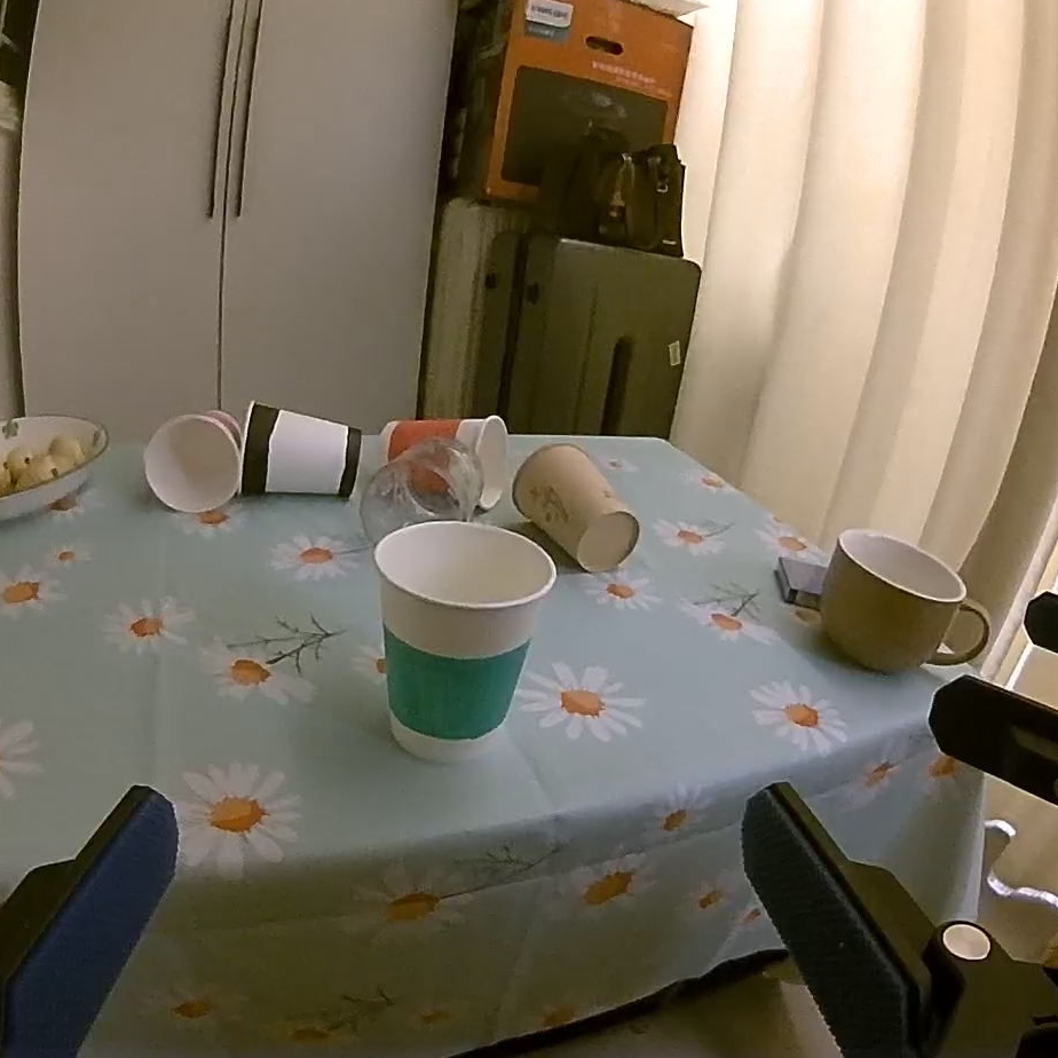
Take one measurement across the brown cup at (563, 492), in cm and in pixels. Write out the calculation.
Actual size ≈ 10.3 cm
Opposite edges: (527, 459), (630, 553)
Size in the image = √((630 - 527)² + (553 - 459)²) = 139 px
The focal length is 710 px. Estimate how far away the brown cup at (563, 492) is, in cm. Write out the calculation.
Distance from the camera = focal length · actual size / size in the image = 710 · 10.3 / 139 = 52.6 cm
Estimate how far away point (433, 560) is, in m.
0.316
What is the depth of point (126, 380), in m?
1.523
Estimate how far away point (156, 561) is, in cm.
44.8
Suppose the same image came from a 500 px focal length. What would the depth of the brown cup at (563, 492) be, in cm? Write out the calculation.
Distance from the camera = focal length · actual size / size in the image = 500 · 10.3 / 139 = 37.1 cm
